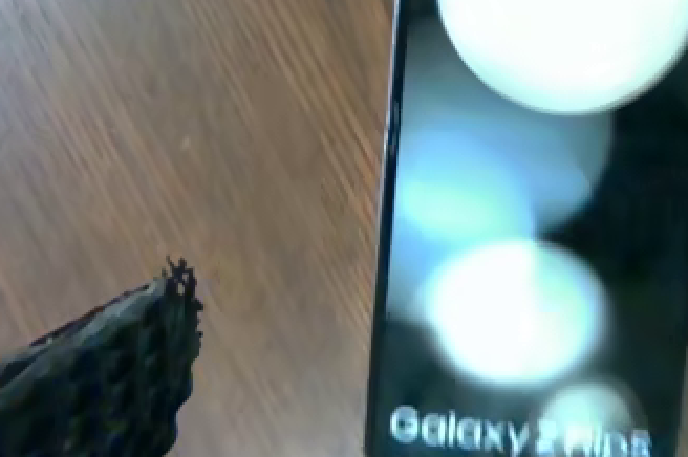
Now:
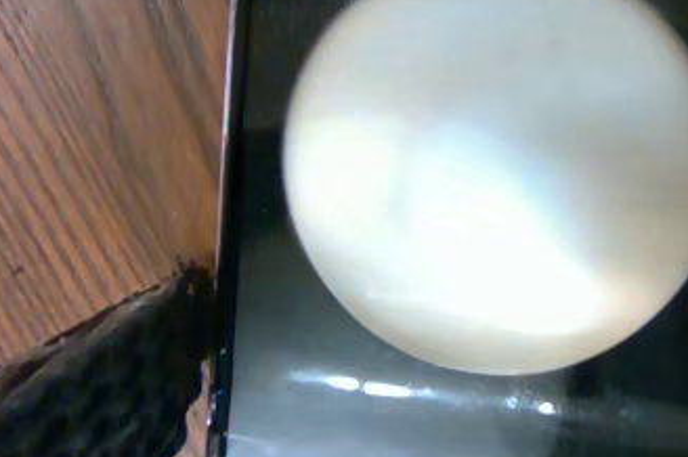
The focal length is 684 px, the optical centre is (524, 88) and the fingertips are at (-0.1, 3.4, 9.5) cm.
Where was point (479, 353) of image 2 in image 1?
[552, 96]
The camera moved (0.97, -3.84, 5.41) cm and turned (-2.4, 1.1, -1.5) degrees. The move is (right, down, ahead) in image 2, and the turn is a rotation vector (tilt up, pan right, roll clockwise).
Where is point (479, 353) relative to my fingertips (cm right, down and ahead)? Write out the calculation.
Same point in image 1: (552, 96)
Lens distortion: small
With the camera's turn undone = (552, 96) rotated by (2.4, -1.1, 1.5) degrees = (539, 68)
Shift in y = 68 - 353 = -285 px
Pixels from centre = 68 - 88 = -20 px
Depth = (focal length * move down - pixels from centre * move ahead) / shift = (684 * (-3.84) - (-20) * 5.41) / (-285) = (-2626.56 - (-108.2)) / (-285) = -2518.36 / (-285) = 8.8 cm
Right of the camera = (x - centre x) * depth / focal length = (479 - 524) * 8.8 / 684 = -0.6 cm
Down from the camera = (y - centre y) * depth / focal length = (353 - 88) * 8.8 / 684 = 3.4 cm
Offset = (right, down, depth) - fingertips = (-0.6, 3.4, 8.8) - (-0.1, 3.4, 9.5) = (-0.5, 0.0, -0.7) cm
If I closed now, would that point be between the fingertips? yes
